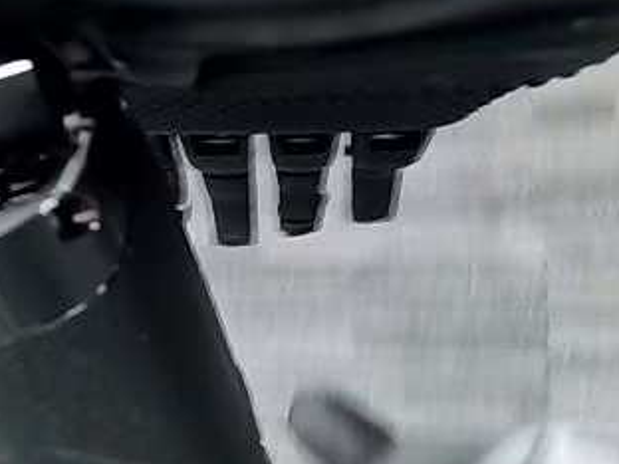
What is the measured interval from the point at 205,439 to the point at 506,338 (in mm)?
521

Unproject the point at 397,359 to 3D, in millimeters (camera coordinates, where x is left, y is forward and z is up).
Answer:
(-81, 565, -120)

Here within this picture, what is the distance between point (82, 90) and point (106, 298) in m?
0.022

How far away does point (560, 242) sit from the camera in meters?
0.566

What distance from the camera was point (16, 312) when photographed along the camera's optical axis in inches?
2.32

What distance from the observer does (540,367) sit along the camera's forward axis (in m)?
0.549

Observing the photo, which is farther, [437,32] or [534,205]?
[534,205]

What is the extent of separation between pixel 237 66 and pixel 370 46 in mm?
14

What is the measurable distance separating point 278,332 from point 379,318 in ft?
0.324

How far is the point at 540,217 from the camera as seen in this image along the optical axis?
1.878 ft

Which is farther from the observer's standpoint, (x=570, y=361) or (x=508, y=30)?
(x=570, y=361)

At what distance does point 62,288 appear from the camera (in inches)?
2.36

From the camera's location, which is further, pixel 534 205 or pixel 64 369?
pixel 534 205

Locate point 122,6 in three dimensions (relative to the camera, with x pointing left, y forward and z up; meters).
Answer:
(0.017, 0.054, 0.020)

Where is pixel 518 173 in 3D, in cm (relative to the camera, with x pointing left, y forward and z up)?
(-18.9, 58.2, 5.2)

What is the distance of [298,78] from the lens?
6.8 cm

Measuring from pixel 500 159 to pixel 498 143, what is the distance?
15 mm

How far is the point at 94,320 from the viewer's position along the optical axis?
0.207 feet

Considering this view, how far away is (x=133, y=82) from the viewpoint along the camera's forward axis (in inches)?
2.52

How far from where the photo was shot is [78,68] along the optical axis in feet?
0.201

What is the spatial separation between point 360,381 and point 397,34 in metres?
0.531
